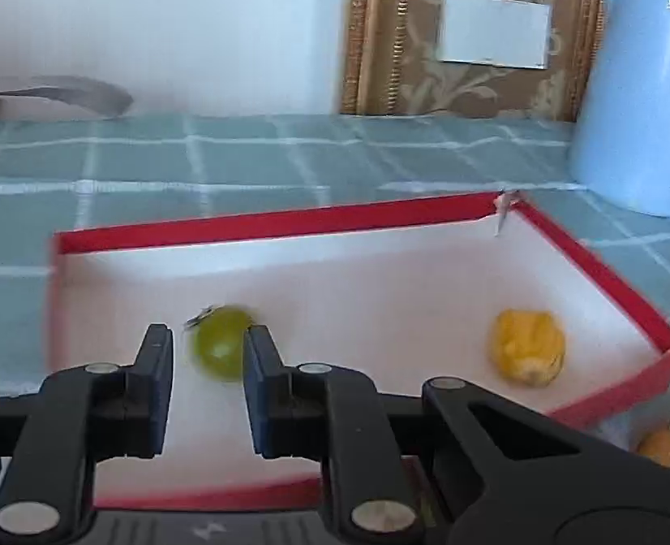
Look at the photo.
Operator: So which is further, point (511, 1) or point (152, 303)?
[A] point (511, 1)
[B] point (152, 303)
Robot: A
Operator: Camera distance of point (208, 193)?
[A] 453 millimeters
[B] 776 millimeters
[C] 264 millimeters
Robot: A
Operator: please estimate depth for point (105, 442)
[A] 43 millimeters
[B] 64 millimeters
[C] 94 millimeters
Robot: C
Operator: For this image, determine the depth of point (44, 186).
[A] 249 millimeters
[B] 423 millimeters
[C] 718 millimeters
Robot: B
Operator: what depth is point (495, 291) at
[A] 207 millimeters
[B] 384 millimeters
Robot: B
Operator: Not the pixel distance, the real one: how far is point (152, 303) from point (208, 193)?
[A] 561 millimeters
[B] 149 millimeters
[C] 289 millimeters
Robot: B
